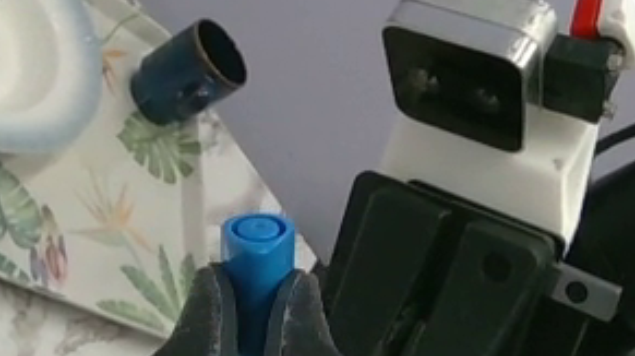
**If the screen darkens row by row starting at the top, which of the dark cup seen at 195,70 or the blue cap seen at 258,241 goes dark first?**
The dark cup

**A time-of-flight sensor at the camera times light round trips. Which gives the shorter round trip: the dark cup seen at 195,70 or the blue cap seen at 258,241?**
The blue cap

